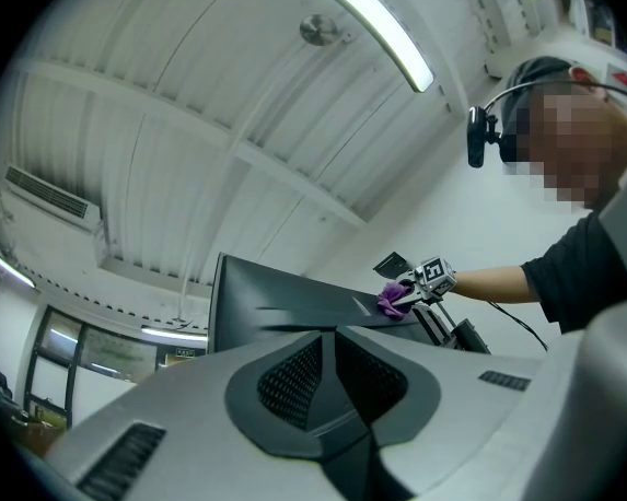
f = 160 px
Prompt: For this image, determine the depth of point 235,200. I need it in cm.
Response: Approximately 138.1 centimeters.

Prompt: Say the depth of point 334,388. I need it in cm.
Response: Approximately 15.6 centimeters.

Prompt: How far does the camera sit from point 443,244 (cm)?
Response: Approximately 111.2 centimeters.

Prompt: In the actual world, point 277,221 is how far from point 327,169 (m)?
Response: Approximately 0.706 meters.

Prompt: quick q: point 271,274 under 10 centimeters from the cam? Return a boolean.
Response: False

